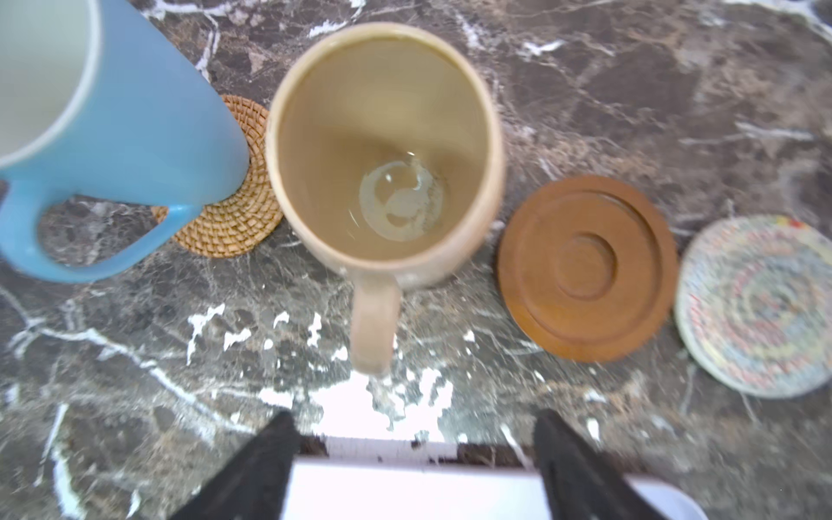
Could you tell me the width of the orange coaster at 587,266?
[A] 228 millimeters [B] 108 millimeters [C] 51 millimeters

B

Please determine how far apart the brown wooden coaster at 232,224 and the pale yellow cup at 382,98 are.
[A] 217 millimeters [B] 54 millimeters [C] 137 millimeters [D] 86 millimeters

C

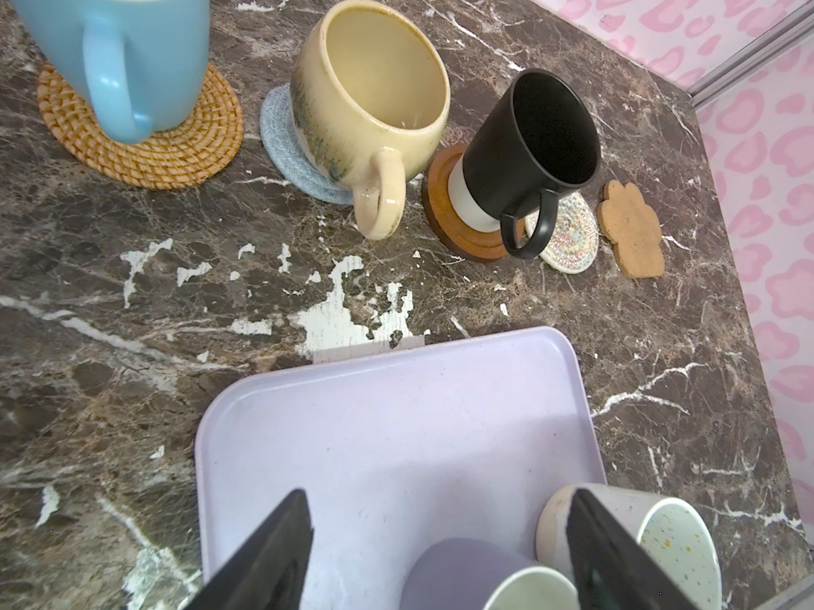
Could you tell me the width of the black cup at 534,122?
[A] 8 millimeters [B] 17 millimeters [C] 80 millimeters [D] 36 millimeters

C

Please determine how far apart the black cup at 534,122 and the pale yellow cup at 370,87 are.
[A] 136 millimeters [B] 96 millimeters

A

